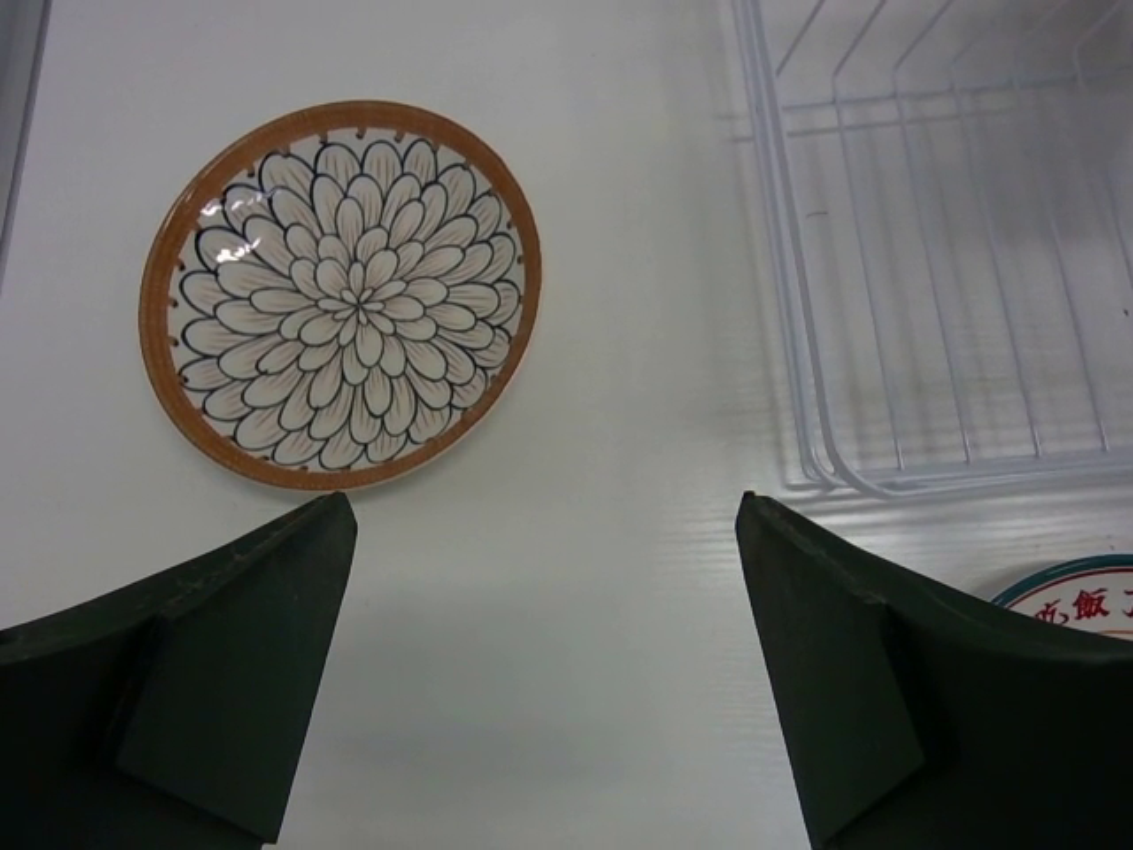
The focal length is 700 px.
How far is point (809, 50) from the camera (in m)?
0.39
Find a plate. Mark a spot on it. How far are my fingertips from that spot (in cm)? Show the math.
Where the fingertips would meet: pixel (541, 512), depth ≈ 14.9 cm
Plate: pixel (337, 314), depth ≈ 36.4 cm
Ahead = object depth - fingertip depth = 36.4 - 14.9 = 21.5 cm
Right of the fingertips ≈ -11.8 cm
Down from the fingertips ≈ -7.7 cm
Straight-line distance = √(ahead² + right² + down²) = √(21.5² + (-11.8)² + (-7.7)²) = 25.7 cm
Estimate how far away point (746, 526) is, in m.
0.14
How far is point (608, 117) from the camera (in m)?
0.39
